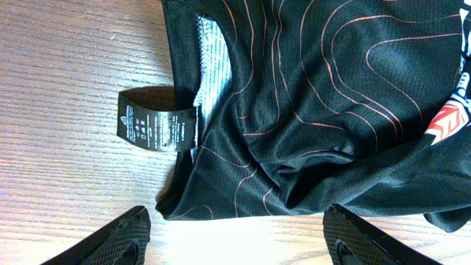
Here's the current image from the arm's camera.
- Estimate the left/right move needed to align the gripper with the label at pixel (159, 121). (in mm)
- Left 43 mm.
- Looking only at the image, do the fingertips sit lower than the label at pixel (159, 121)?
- Yes.
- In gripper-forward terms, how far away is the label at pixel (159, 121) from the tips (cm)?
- About 5.2 cm.
